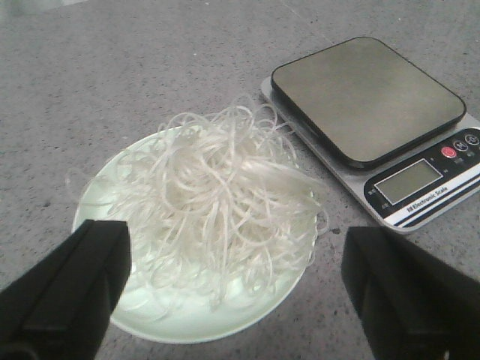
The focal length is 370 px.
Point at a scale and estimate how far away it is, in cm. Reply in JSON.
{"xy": [392, 133], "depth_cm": 30.8}
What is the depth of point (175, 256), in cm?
23.0
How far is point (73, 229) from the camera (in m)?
0.27
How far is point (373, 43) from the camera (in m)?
0.39
